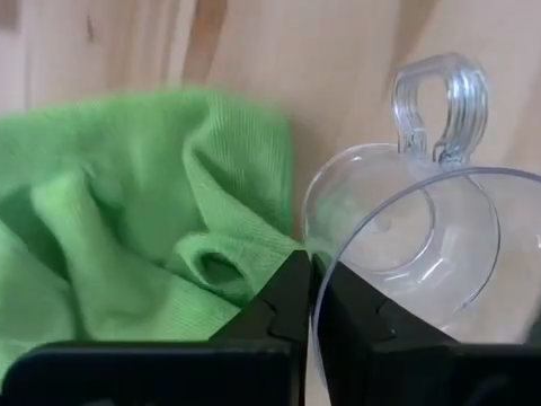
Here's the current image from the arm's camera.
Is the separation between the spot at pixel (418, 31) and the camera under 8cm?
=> No
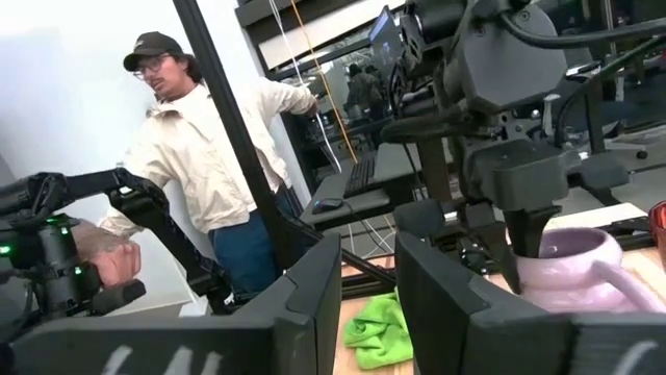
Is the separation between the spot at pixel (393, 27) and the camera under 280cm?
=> Yes
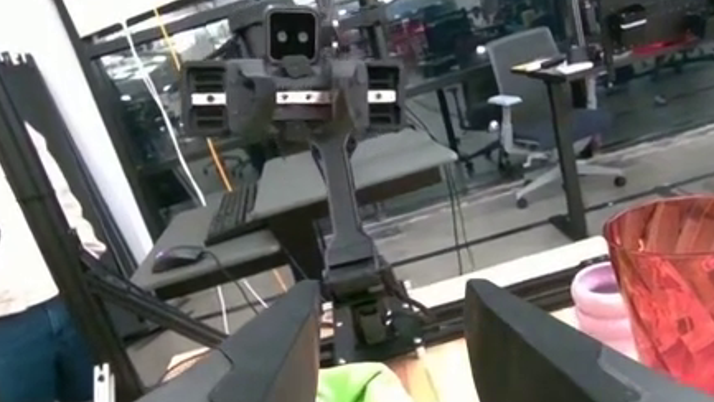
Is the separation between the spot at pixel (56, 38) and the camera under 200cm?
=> No
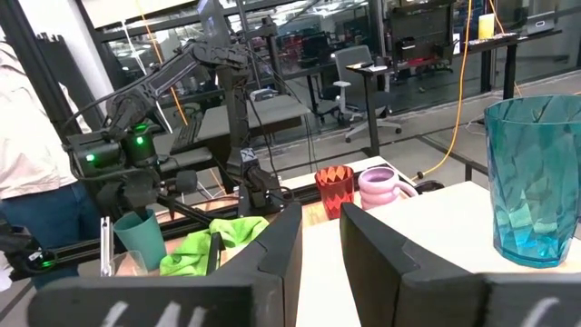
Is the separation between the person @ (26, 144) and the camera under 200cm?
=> Yes
